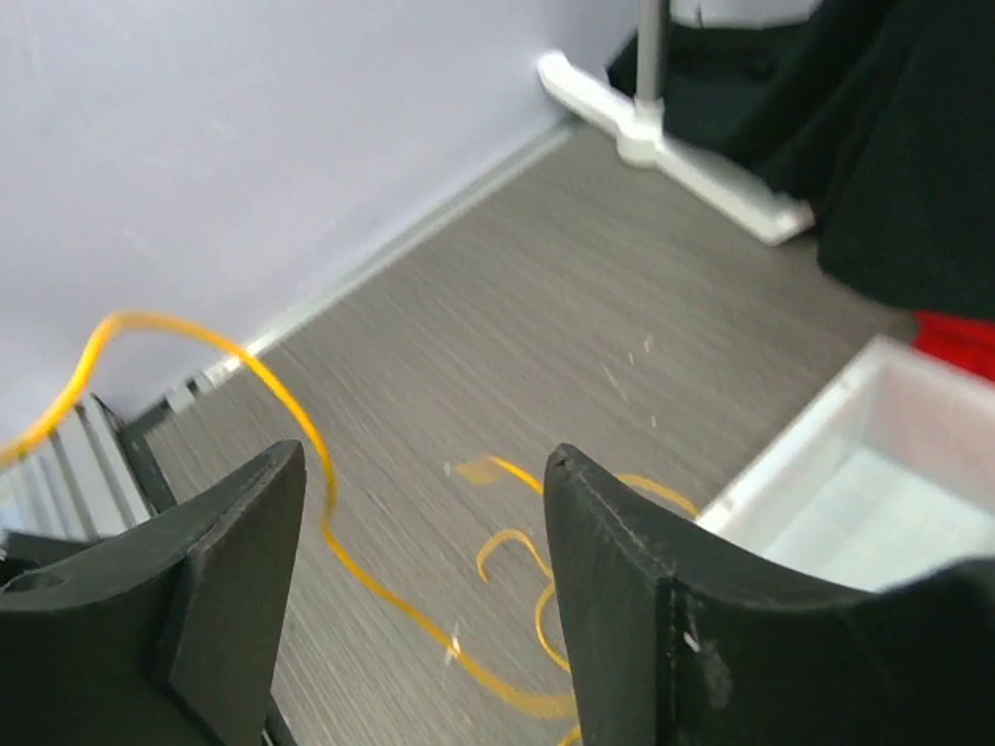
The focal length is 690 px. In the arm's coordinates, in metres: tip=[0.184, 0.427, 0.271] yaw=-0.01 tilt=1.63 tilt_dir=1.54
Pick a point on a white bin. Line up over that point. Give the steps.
White bin: pixel (923, 473)
Spot straight below the gripper: below the picture
Offset right in the picture: about 0.205 m
Offset up in the picture: about 0.121 m
Picture right, in the arm's axes = (cos(yaw), sin(yaw)) = (cos(-0.01), sin(-0.01)) = (1.000, -0.010)
Picture up, in the arm's axes = (-sin(yaw), cos(yaw)) = (0.010, 1.000)
Move = offset right * picture right + offset up * picture up = 0.205 * (1.000, -0.010) + 0.121 * (0.010, 1.000) = (0.206, 0.119) m
New position = tip + move = (0.184, 0.427) + (0.206, 0.119) = (0.390, 0.546) m
Length of the move = sqrt(0.206^2 + 0.119^2) = 0.238 m
Lined up to begin with (within 0.02 m)? 0.238 >= 0.02, so no
